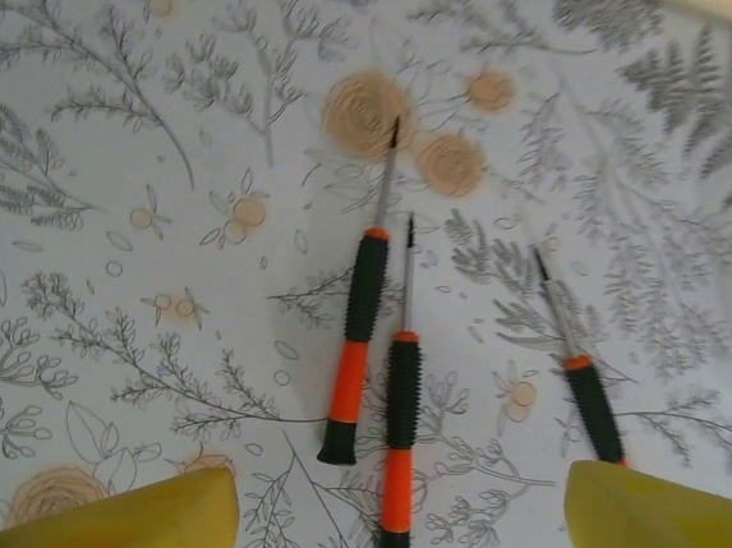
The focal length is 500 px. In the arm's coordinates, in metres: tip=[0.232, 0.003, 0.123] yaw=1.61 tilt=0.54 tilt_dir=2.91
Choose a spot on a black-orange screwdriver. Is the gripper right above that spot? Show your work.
Black-orange screwdriver: at (404, 358)
Going straight down, the gripper lands at: (358, 413)
Error right in the image ≈ 0.019 m
Error up in the image ≈ 0.021 m
Image right, in the arm's axes = (cos(yaw), sin(yaw)) = (cos(1.61), sin(1.61)) = (-0.039, 0.999)
Image up, in the arm's axes = (-sin(yaw), cos(yaw)) = (-0.999, -0.039)
Move = error right * image right + error up * image up = 0.019 * (-0.039, 0.999) + 0.021 * (-0.999, -0.039) = (-0.022, 0.018) m
Target = tip + move = (0.232, 0.003) + (-0.022, 0.018) = (0.210, 0.021) m
Length of the move = sqrt((-0.022)^2 + 0.018^2) = 0.028 m
Lined up (within 0.02 m)? 0.028 >= 0.02, so no
